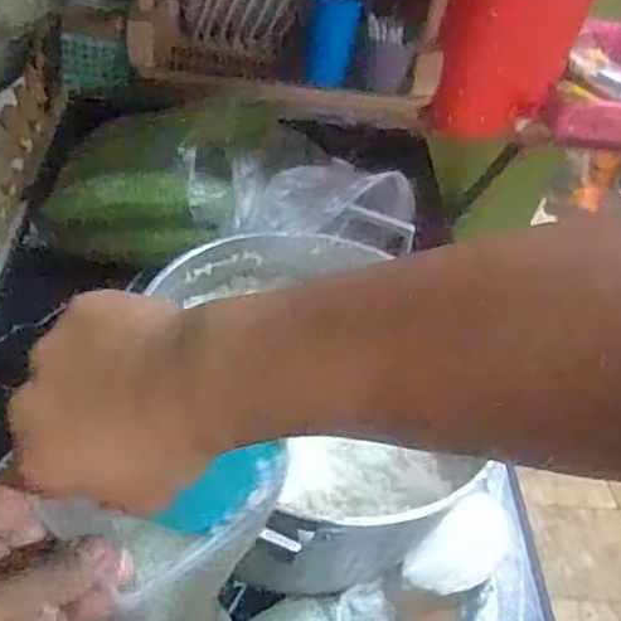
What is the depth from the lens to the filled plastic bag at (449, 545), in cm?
65.0
